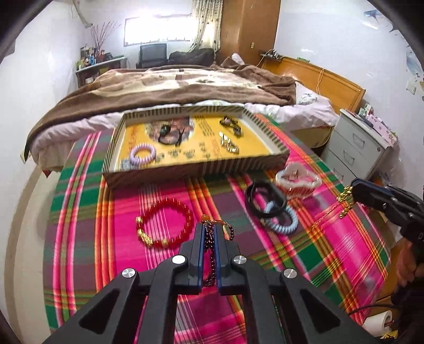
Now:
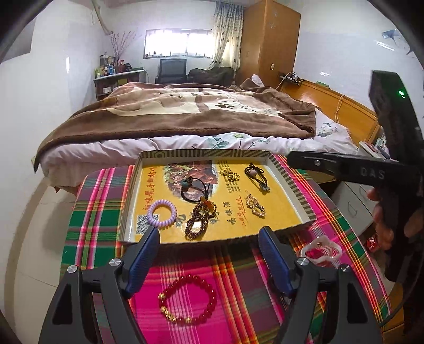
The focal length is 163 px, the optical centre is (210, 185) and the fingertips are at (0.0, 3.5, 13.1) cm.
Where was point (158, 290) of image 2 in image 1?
[136, 215]
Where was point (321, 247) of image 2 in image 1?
[298, 175]
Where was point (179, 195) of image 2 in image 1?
[159, 141]
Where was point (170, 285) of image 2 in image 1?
[148, 210]
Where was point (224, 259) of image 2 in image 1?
[200, 186]
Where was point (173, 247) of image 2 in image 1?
[151, 174]
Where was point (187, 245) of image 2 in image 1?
[164, 170]
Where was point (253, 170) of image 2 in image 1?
[227, 120]
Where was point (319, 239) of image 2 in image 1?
[294, 166]
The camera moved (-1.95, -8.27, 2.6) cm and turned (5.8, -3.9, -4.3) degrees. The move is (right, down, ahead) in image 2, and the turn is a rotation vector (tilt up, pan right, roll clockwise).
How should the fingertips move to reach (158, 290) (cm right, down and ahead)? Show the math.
In image 1: (136, 215)
Lens distortion: too large to triangulate
Depth by eye ≈ 17.3 cm
Right of the camera ≈ -6.8 cm
Down from the camera ≈ 13.8 cm
From the fingertips = (right, down, depth) − fingertips = (-6.8, 13.8, 17.3) − (0.0, 3.5, 13.1) = (-6.8, 10.3, 4.2) cm
Between the fingers? no
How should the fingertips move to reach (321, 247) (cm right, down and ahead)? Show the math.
In image 1: (298, 175)
Lens distortion: too large to triangulate
Depth by eye ≈ 21.2 cm
Right of the camera ≈ 18.7 cm
Down from the camera ≈ 10.4 cm
From the fingertips = (right, down, depth) − fingertips = (18.7, 10.4, 21.2) − (0.0, 3.5, 13.1) = (18.7, 6.9, 8.1) cm
Between the fingers? no
